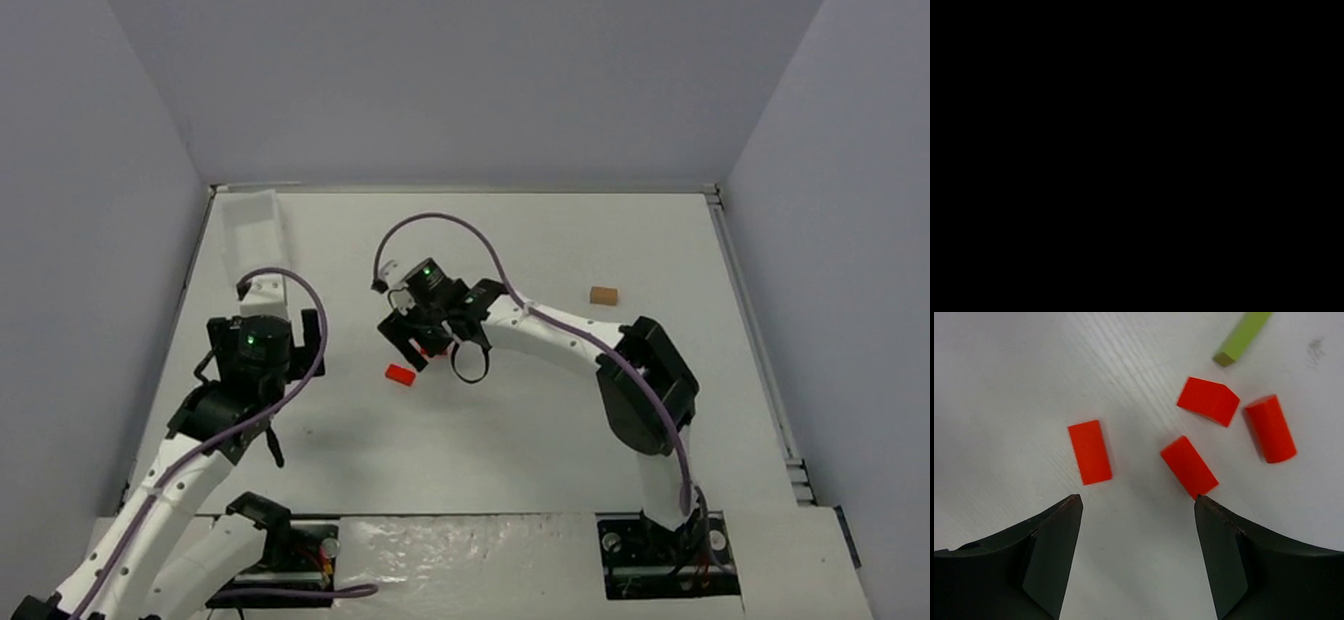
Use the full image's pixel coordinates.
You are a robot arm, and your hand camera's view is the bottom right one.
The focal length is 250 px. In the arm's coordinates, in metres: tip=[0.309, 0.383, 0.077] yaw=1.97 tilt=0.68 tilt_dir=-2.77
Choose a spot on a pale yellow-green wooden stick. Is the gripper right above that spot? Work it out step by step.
Pale yellow-green wooden stick: at (1241, 338)
Going straight down, the gripper lands at: (1136, 474)
Error right in the picture: about 0.075 m
Error up in the picture: about 0.102 m
Picture right, in the arm's axes = (cos(yaw), sin(yaw)) = (cos(1.97), sin(1.97)) = (-0.389, 0.921)
Picture up, in the arm's axes = (-sin(yaw), cos(yaw)) = (-0.921, -0.389)
Move = error right * picture right + error up * picture up = 0.075 * (-0.389, 0.921) + 0.102 * (-0.921, -0.389) = (-0.123, 0.029) m
Goal = tip + move = (0.309, 0.383) + (-0.123, 0.029) = (0.186, 0.412) m
Distance to move = sqrt((-0.123)^2 + 0.029^2) = 0.126 m
Lined up (within 0.02 m)? 0.126 >= 0.02, so no
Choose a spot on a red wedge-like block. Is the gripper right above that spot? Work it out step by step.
Red wedge-like block: at (1209, 400)
Going straight down, the gripper lands at: (1136, 474)
Error right in the picture: about 0.056 m
Error up in the picture: about 0.061 m
Picture right, in the arm's axes = (cos(yaw), sin(yaw)) = (cos(1.97), sin(1.97)) = (-0.389, 0.921)
Picture up, in the arm's axes = (-sin(yaw), cos(yaw)) = (-0.921, -0.389)
Move = error right * picture right + error up * picture up = 0.056 * (-0.389, 0.921) + 0.061 * (-0.921, -0.389) = (-0.078, 0.028) m
Goal = tip + move = (0.309, 0.383) + (-0.078, 0.028) = (0.231, 0.411) m
Distance to move = sqrt((-0.078)^2 + 0.028^2) = 0.083 m
Lined up (within 0.02 m)? 0.083 >= 0.02, so no
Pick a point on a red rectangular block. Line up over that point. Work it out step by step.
Red rectangular block: at (1089, 452)
Going straight down, the gripper lands at: (1136, 474)
Error right in the picture: about -0.038 m
Error up in the picture: about 0.021 m
Picture right, in the arm's axes = (cos(yaw), sin(yaw)) = (cos(1.97), sin(1.97)) = (-0.389, 0.921)
Picture up, in the arm's axes = (-sin(yaw), cos(yaw)) = (-0.921, -0.389)
Move = error right * picture right + error up * picture up = -0.038 * (-0.389, 0.921) + 0.021 * (-0.921, -0.389) = (-0.005, -0.043) m
Goal = tip + move = (0.309, 0.383) + (-0.005, -0.043) = (0.304, 0.340) m
Distance to move = sqrt((-0.005)^2 + (-0.043)^2) = 0.043 m
Lined up before moving (within 0.02 m)? 0.043 >= 0.02, so no
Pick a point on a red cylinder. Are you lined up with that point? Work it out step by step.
Red cylinder: at (1270, 427)
Going straight down, the gripper lands at: (1136, 474)
Error right in the picture: about 0.102 m
Error up in the picture: about 0.041 m
Picture right, in the arm's axes = (cos(yaw), sin(yaw)) = (cos(1.97), sin(1.97)) = (-0.389, 0.921)
Picture up, in the arm's axes = (-sin(yaw), cos(yaw)) = (-0.921, -0.389)
Move = error right * picture right + error up * picture up = 0.102 * (-0.389, 0.921) + 0.041 * (-0.921, -0.389) = (-0.077, 0.078) m
Goal = tip + move = (0.309, 0.383) + (-0.077, 0.078) = (0.232, 0.461) m
Distance to move = sqrt((-0.077)^2 + 0.078^2) = 0.110 m
Lined up (within 0.02 m)? 0.110 >= 0.02, so no
